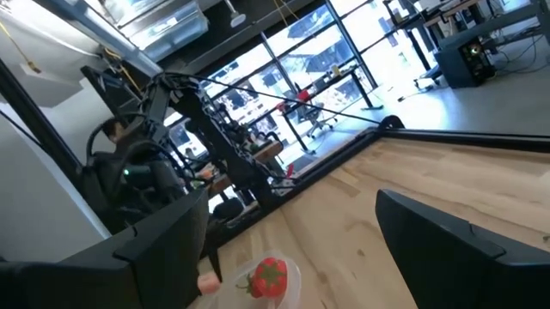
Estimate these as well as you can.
Lining up with the red tomato at (270, 274) — what's the left/right and up/down move for the gripper?
16 mm left / 253 mm down
What's the depth of the red tomato at (270, 274) in this frame?
407 mm
